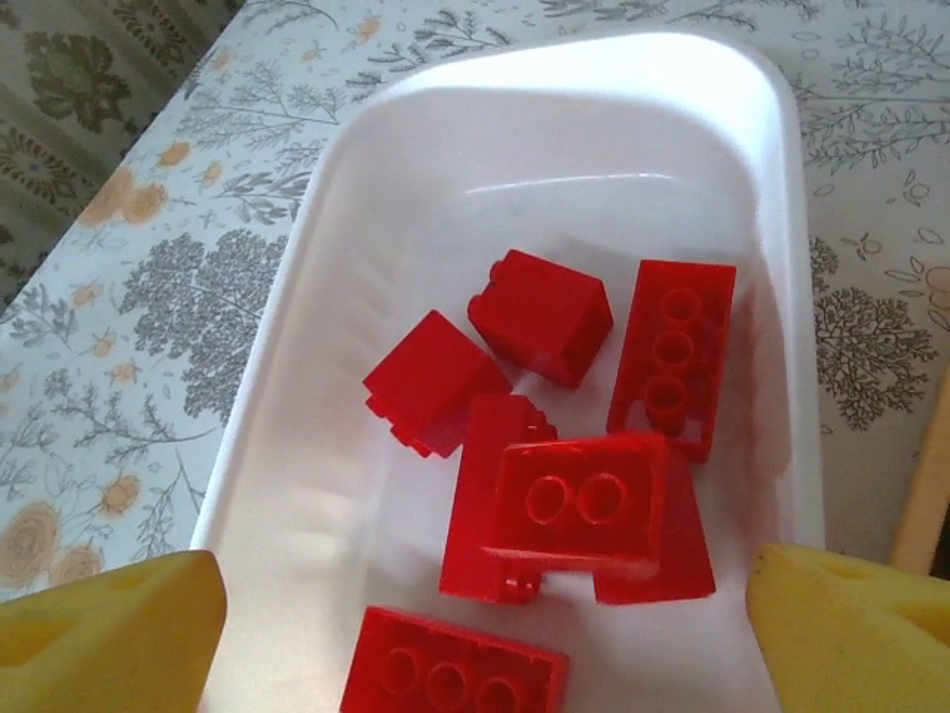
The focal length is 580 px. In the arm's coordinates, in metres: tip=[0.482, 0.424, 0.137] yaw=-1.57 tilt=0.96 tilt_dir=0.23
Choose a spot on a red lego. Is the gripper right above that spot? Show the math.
Red lego: pixel (542, 312)
Going straight down, the gripper lands at: (592, 616)
Error right in the image: about -0.002 m
Error up in the image: about 0.094 m
Image right, in the arm's axes = (cos(yaw), sin(yaw)) = (cos(-1.57), sin(-1.57)) = (0.001, -1.000)
Image up, in the arm's axes = (-sin(yaw), cos(yaw)) = (1.000, 0.001)
Move = error right * image right + error up * image up = -0.002 * (0.001, -1.000) + 0.094 * (1.000, 0.001) = (0.094, 0.002) m
Target = tip + move = (0.482, 0.424) + (0.094, 0.002) = (0.576, 0.426) m
Distance to move = sqrt(0.094^2 + 0.002^2) = 0.094 m
Lined up (within 0.02 m)? 0.094 >= 0.02, so no
